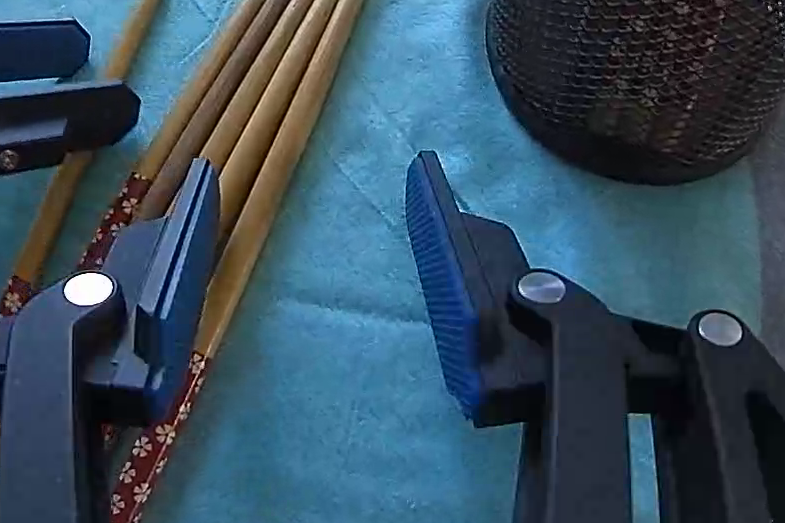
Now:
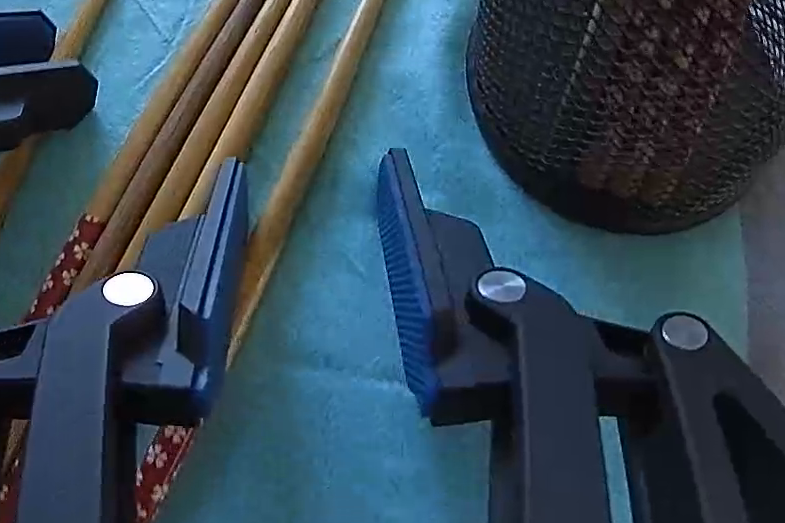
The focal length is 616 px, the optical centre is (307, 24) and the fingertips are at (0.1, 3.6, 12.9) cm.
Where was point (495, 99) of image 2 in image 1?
[511, 60]
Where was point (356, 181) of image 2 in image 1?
[385, 140]
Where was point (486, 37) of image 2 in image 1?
[501, 5]
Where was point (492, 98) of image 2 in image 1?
[508, 59]
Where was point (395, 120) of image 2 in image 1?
[421, 86]
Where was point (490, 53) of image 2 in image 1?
[505, 20]
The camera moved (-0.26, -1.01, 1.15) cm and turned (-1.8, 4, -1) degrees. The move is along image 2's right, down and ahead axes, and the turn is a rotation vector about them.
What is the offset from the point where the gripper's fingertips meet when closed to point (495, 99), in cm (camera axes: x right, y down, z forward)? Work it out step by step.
In image 1: (511, 60)
Lens distortion: small
With the camera's turn undone = (511, 60) rotated by (1.8, -4, 1) degrees = (464, 43)
Disparity in y = 43 − 99 = -56 px
Pixels from centre = 43 − 24 = 19 px
Depth = (focal length × move down − pixels from centre × move ahead) / disparity = (616 × (-1.01) − 19 × 1.15) / (-56) = (-622.16 − 21.85) / (-56) = -644.01 / (-56) = 11.5 cm
Right of the camera = (x − centre x) × depth / focal length = (495 − 307) × 11.5 / 616 = 3.5 cm
Down from the camera = (y − centre y) × depth / focal length = (99 − 24) × 11.5 / 616 = 1.4 cm
From the fingertips = (right, down, depth) − fingertips = (3.5, 1.4, 11.5) − (0.1, 3.6, 12.9) = (3.4, -2.2, -1.4) cm
Between the fingers? no
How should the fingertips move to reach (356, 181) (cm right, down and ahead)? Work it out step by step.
In image 1: (385, 140)
Lens distortion: small
With the camera's turn undone = (385, 140) rotated by (1.8, -4, 1) degrees = (339, 120)
Disparity in y = 120 − 181 = -61 px
Pixels from centre = 120 − 24 = 96 px
Depth = (focal length × move down − pixels from centre × move ahead) / disparity = (616 × (-1.01) − 96 × 1.15) / (-61) = (-622.16 − 110.4) / (-61) = -732.56 / (-61) = 12.0 cm
Right of the camera = (x − centre x) × depth / focal length = (356 − 307) × 12.0 / 616 = 1.0 cm
Down from the camera = (y − centre y) × depth / focal length = (181 − 24) × 12.0 / 616 = 3.1 cm
From the fingertips = (right, down, depth) − fingertips = (1.0, 3.1, 12.0) − (0.1, 3.6, 12.9) = (0.9, -0.5, -0.9) cm
Between the fingers? yes
